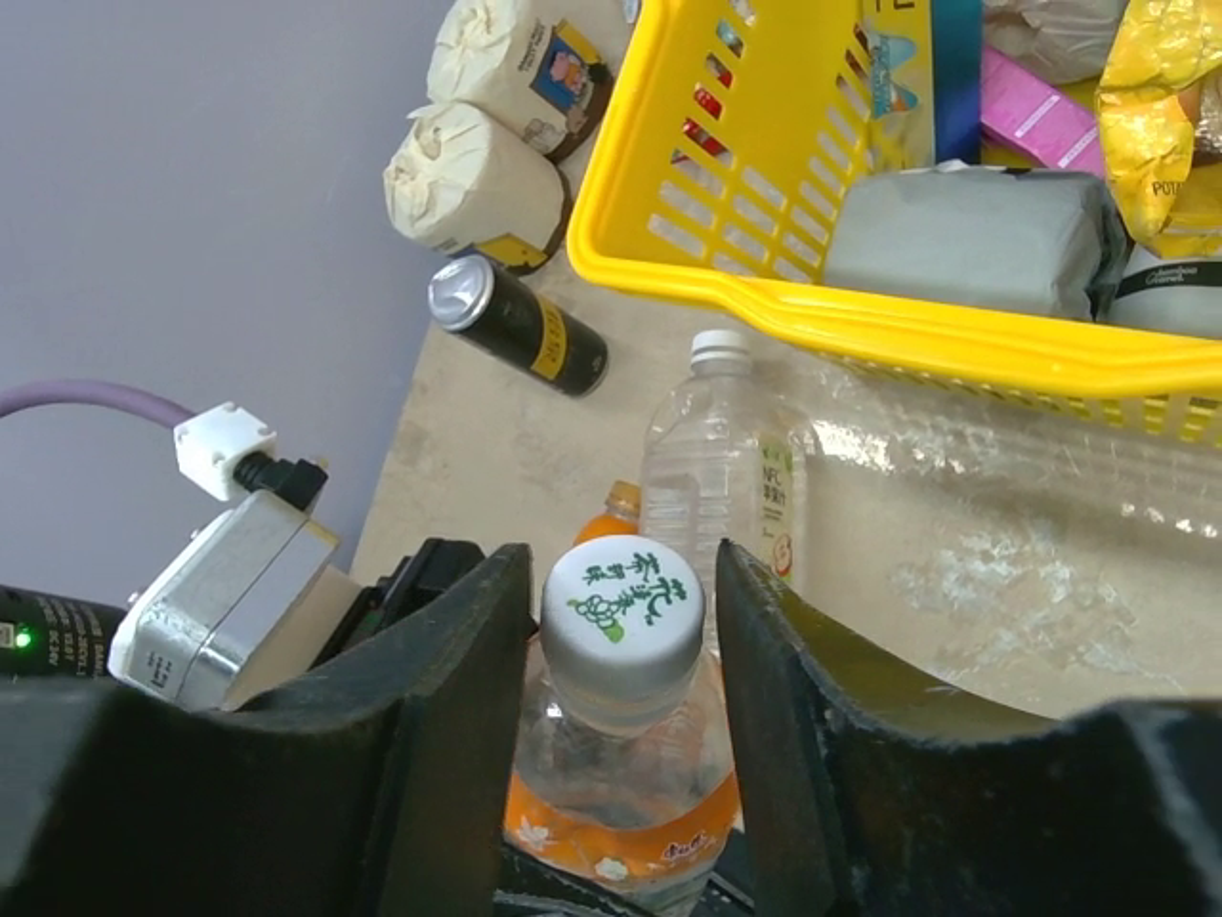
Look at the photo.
[request] If a portrait-mode effect kept the foreground crisp and blurred the background, which of the white ribbed cap near [621, 625] or the bottle near [722, 476] would end up sharper?
[reply] the white ribbed cap
[request] Suppose you skip the bottle near [722, 476] except when it is farther from the camera than the white ribbed cap near [621, 625]. Do you skip the bottle near [722, 476]?
[reply] no
